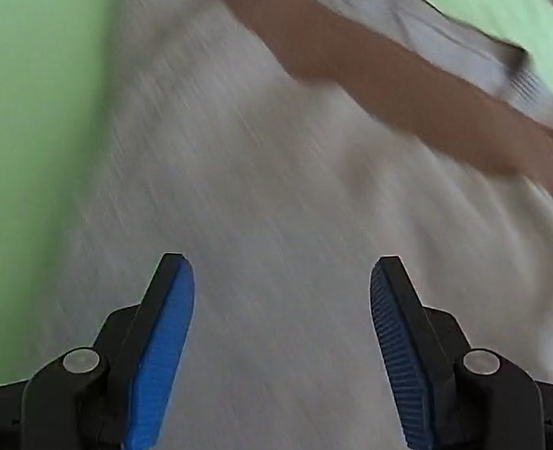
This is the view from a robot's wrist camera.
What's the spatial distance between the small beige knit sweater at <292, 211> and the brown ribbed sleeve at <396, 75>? Just about 13.4 cm.
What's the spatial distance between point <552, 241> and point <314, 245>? Just about 17.3 cm.
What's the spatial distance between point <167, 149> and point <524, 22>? Just about 44.5 cm.
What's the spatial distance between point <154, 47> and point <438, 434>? Just about 20.4 cm.
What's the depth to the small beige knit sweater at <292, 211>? Looks like 20.6 cm.
